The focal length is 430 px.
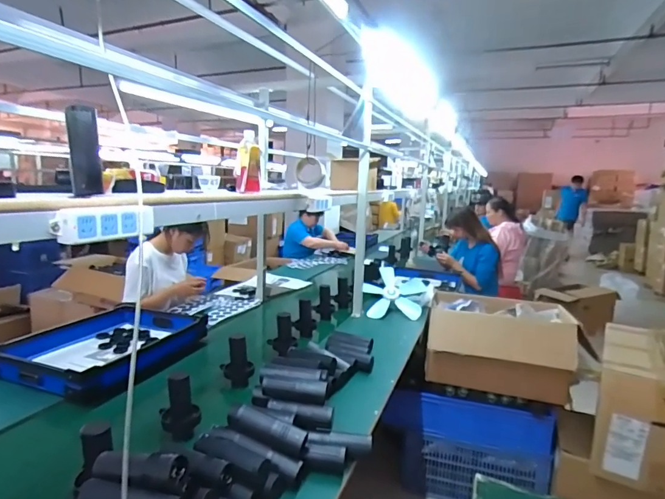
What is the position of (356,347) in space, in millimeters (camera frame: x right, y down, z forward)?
(86, 361, 1587)

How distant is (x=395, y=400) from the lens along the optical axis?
1.997 metres

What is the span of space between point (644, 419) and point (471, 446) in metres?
0.659

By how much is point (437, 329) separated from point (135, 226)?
56.85 inches

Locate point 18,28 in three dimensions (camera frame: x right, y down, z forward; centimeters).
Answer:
(-105.1, -73.8, 136.2)

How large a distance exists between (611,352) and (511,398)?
41.4cm

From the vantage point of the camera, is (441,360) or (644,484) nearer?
(644,484)

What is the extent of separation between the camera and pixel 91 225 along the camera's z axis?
0.637m

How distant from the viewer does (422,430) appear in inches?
77.40

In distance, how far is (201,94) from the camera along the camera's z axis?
2176 millimetres

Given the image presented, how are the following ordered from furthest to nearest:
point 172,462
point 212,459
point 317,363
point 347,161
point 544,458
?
point 347,161 > point 544,458 > point 317,363 > point 212,459 > point 172,462

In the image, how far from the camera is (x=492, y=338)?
1.872 m

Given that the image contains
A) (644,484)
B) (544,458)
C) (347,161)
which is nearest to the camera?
(644,484)

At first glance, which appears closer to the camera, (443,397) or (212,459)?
(212,459)

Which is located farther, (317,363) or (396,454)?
(396,454)

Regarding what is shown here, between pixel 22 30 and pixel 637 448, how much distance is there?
8.252 feet

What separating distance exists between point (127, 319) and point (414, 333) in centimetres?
130.6

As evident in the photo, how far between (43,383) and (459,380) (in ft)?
5.230

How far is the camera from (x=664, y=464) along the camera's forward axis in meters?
1.495

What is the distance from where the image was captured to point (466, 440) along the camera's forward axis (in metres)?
1.925

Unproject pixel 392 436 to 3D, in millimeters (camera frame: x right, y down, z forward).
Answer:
(286, 901, 2101)

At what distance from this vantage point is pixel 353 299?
2.226 meters

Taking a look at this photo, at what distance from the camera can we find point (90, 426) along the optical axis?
81.5 centimetres
